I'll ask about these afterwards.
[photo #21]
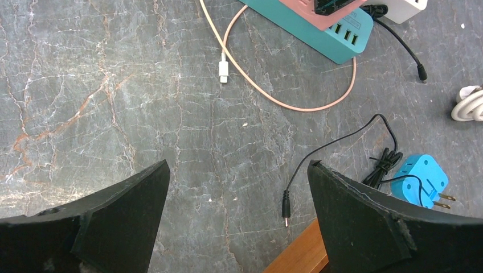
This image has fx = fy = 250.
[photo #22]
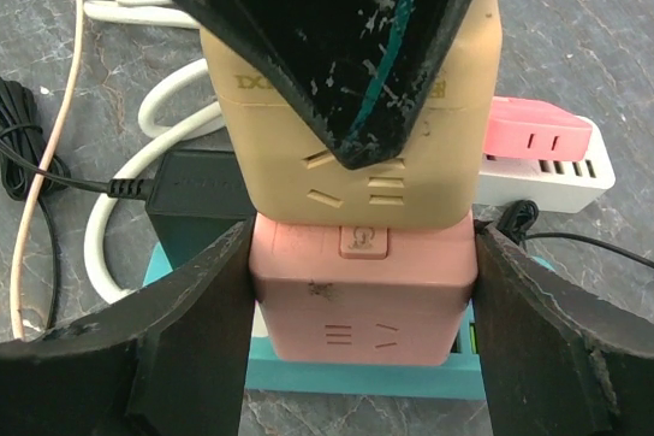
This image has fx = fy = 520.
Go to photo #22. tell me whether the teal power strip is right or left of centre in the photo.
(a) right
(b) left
(a)
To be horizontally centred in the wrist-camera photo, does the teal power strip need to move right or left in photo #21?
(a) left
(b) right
(a)
